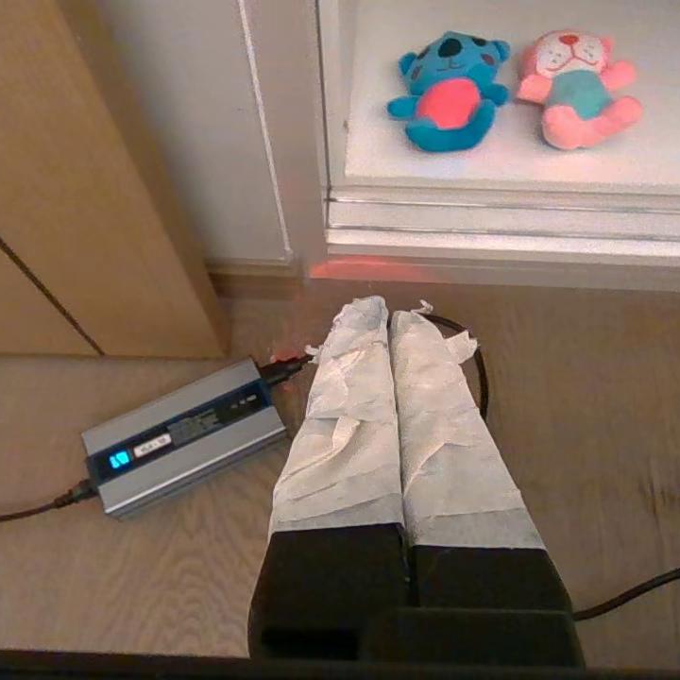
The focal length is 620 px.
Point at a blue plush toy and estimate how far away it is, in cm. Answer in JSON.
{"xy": [454, 97], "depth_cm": 77.5}
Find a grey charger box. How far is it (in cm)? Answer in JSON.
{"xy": [173, 442], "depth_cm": 71.3}
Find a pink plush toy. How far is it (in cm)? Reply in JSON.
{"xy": [571, 72], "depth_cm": 78.8}
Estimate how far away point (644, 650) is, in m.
0.64
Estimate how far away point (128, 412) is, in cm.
79.1
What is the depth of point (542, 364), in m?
0.79
